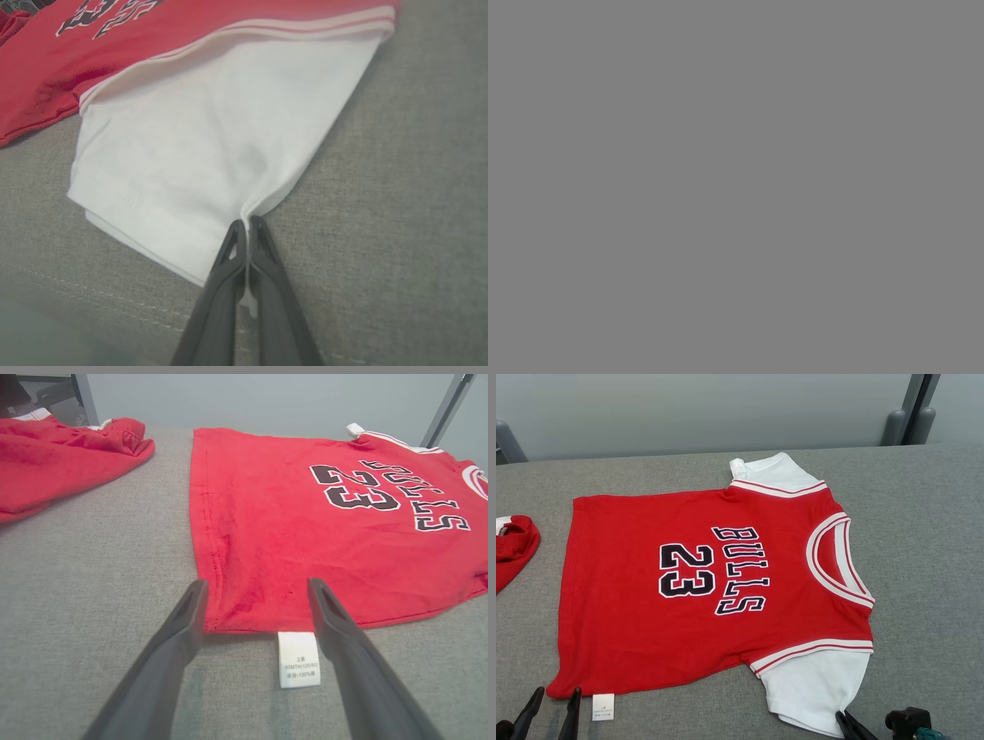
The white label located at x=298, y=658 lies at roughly 15.3 cm from the camera.
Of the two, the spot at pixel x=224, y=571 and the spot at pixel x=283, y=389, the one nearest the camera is the spot at pixel x=224, y=571.
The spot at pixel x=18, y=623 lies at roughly 15.8 cm from the camera.
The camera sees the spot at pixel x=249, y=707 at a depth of 14.1 cm.
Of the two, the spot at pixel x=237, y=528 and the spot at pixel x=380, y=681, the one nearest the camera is the spot at pixel x=380, y=681.
